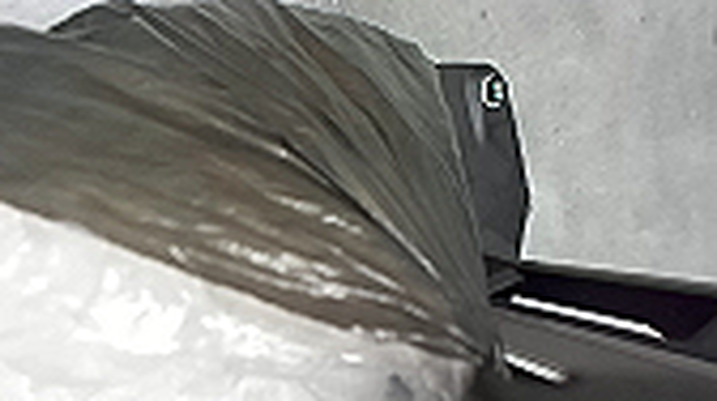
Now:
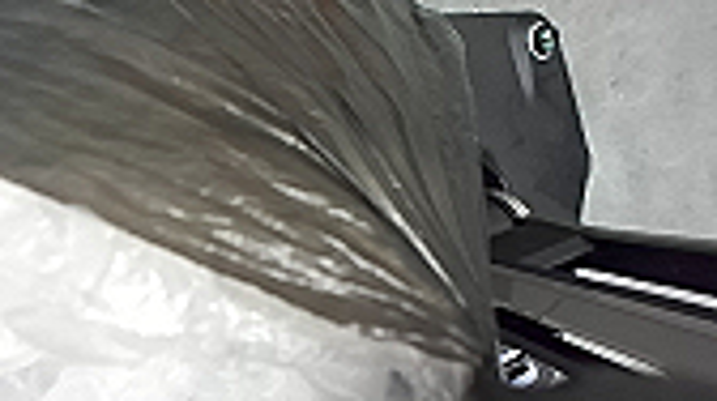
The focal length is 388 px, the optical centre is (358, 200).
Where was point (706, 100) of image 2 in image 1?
[631, 148]
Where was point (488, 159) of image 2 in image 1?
hidden
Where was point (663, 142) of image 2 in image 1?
[595, 184]
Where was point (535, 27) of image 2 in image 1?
[488, 79]
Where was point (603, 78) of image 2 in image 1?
[546, 126]
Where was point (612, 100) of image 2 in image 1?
[553, 145]
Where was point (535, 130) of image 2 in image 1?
[484, 170]
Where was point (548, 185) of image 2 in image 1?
[493, 221]
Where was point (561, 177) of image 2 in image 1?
[505, 214]
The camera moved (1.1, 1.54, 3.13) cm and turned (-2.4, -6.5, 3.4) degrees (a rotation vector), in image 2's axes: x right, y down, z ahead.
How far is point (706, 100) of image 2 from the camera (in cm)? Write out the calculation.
Match in image 1: (631, 148)
Lens distortion: small
Corrected for the turn = (631, 148) rotated by (2.4, 6.5, -3.4) degrees = (701, 106)
Disparity in y = 106 - 100 = 6 px, too small to triangulate
Depth by eye: about 128.9 cm
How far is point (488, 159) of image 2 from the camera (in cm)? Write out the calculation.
Match in image 1: hidden, so can't triangulate
Depth by eye: about 53.3 cm
